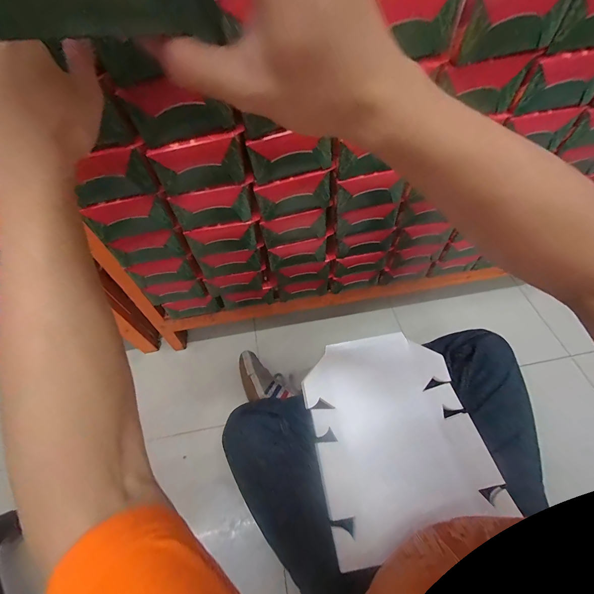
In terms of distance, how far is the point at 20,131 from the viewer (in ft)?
0.70

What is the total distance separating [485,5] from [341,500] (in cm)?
64.6

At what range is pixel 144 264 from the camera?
1.661 ft

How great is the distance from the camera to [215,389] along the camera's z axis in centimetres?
72.5

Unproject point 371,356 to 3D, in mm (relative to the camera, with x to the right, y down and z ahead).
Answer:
(156, 124, 613)

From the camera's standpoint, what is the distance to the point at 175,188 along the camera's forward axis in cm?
39.3

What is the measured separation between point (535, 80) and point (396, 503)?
0.63 m

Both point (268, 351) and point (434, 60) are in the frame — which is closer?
point (434, 60)

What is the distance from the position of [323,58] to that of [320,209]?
35.1 cm

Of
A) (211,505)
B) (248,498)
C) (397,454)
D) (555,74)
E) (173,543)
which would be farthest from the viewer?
(211,505)

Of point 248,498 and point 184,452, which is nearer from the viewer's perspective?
point 248,498

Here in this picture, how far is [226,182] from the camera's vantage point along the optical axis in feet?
1.35

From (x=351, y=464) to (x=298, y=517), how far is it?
11.7cm

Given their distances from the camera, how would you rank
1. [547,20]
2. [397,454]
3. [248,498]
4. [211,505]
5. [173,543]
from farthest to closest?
[211,505]
[397,454]
[248,498]
[547,20]
[173,543]

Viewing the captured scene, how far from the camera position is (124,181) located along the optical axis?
381 millimetres

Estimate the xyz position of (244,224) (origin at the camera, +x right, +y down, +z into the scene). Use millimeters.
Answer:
(-84, -116, 466)

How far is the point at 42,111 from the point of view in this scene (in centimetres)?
21.5

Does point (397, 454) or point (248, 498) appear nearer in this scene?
point (248, 498)

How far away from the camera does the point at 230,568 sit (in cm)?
52.7

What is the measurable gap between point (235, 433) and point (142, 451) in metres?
0.31

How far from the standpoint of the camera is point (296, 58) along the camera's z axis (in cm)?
12.5

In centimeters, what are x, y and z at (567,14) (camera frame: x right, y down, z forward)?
(28.2, -29.5, 30.7)

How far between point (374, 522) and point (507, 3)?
67.0cm
